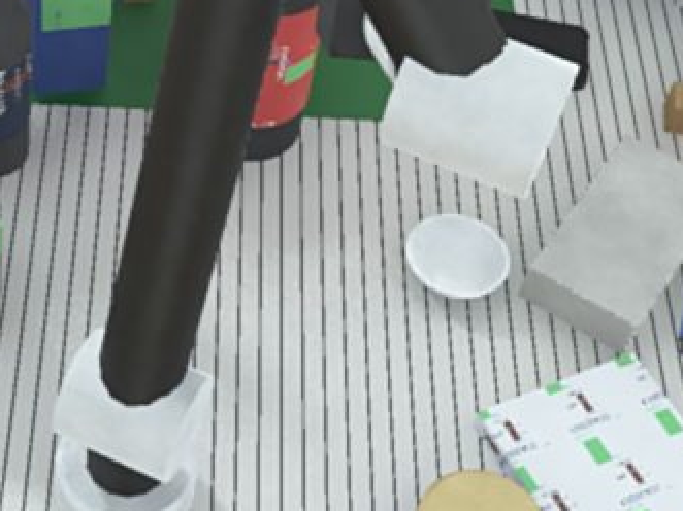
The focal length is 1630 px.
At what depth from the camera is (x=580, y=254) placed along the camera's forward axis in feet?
3.939

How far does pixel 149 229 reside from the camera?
876 mm

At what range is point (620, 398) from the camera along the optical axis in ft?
3.779

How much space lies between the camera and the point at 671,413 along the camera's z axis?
1151 millimetres

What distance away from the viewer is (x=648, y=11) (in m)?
1.430

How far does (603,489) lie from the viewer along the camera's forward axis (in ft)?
3.623

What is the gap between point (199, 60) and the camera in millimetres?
809

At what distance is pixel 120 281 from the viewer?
2.991ft
